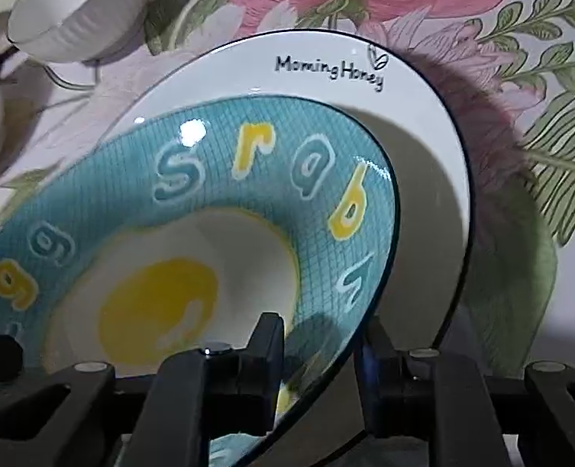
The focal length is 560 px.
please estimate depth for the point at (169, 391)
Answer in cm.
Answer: 8.4 cm
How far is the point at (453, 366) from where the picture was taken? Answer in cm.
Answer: 9.3 cm
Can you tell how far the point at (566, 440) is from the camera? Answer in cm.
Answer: 6.6 cm
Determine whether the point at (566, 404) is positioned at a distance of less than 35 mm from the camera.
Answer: no
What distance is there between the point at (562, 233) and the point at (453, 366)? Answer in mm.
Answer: 133 mm
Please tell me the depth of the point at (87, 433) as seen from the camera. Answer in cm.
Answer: 7.6 cm
